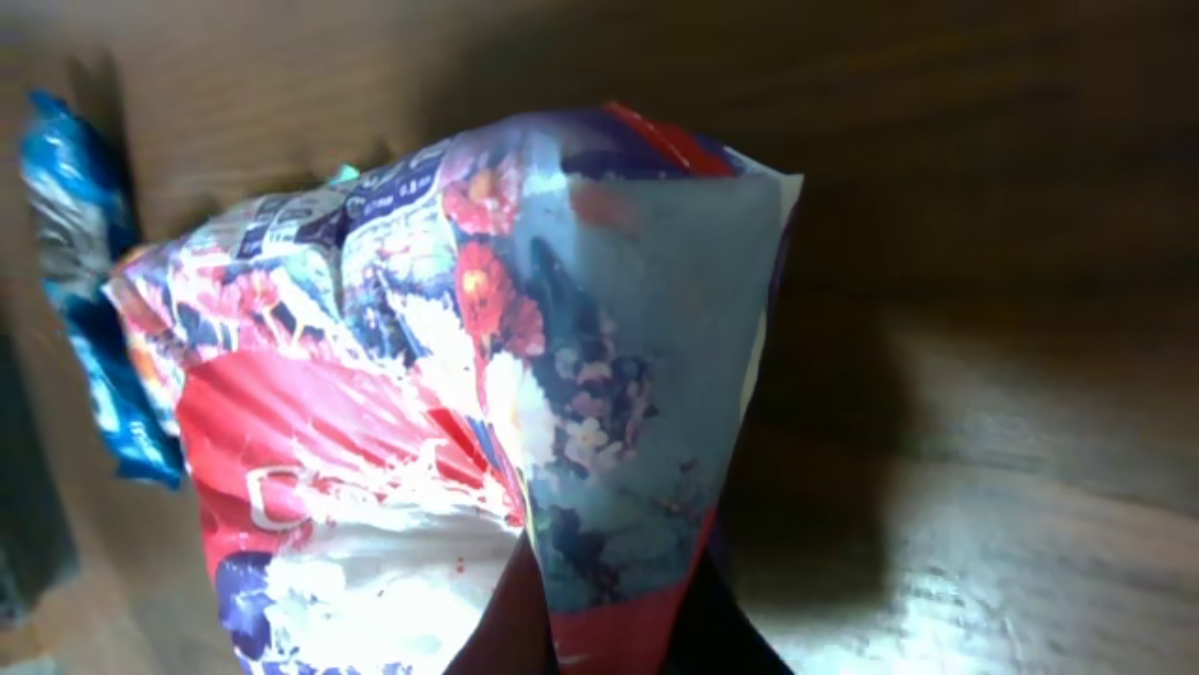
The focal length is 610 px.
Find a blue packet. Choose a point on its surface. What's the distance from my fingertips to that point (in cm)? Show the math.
Where the fingertips would meet: pixel (592, 558), depth ≈ 9.5 cm
Blue packet: pixel (72, 171), depth ≈ 25.8 cm
Ahead = object depth − fingertip depth = 25.8 − 9.5 = 16.3 cm
Right of the fingertips ≈ -22.3 cm
Down from the fingertips ≈ -10.5 cm
Total distance = √(ahead² + right² + down²) = √(16.3² + (-22.3)² + (-10.5)²) = 29.6 cm
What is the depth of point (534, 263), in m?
0.064
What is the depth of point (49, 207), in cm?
26.2
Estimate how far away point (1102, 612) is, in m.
0.099
